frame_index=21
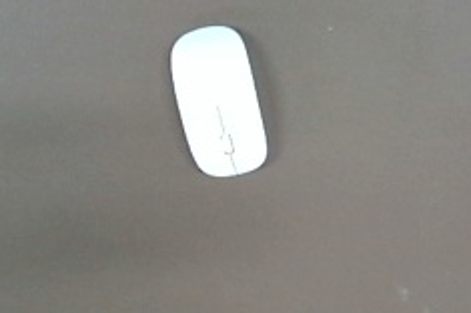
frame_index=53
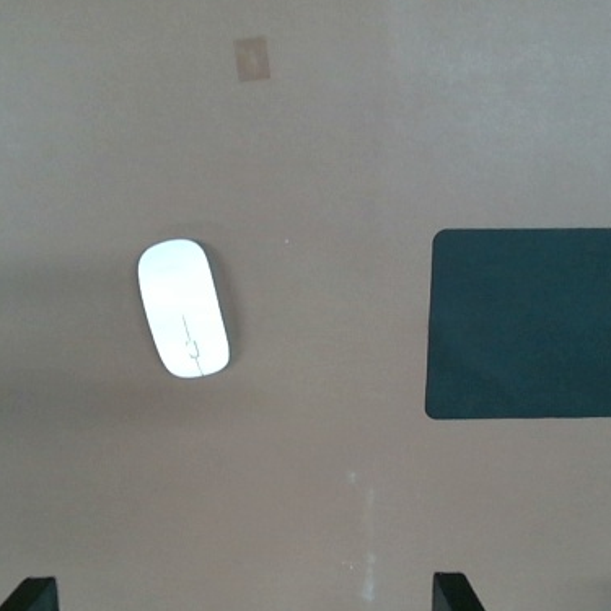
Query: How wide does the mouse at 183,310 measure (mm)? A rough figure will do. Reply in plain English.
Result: Maybe 57 millimeters.
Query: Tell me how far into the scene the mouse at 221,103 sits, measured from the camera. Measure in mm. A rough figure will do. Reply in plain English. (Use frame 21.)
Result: 573 millimeters.
